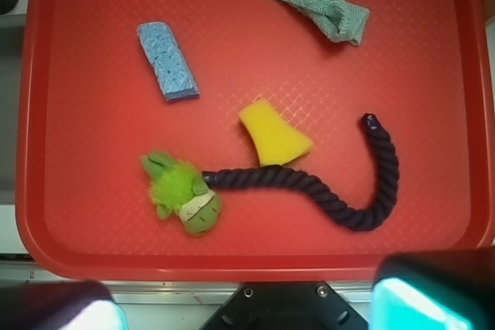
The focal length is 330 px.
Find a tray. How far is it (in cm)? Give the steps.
Position in the image: (97, 146)
Endpoints: (20, 107), (492, 107)
Apparent span = 492 - 20 = 472 px
True span: about 39.4 cm
Distance from the camera = focal length * true span / apparent span = 330 * 39.4 / 472 = 27.5 cm
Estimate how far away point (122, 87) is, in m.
0.272
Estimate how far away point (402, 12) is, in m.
0.287
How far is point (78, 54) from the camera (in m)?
0.274
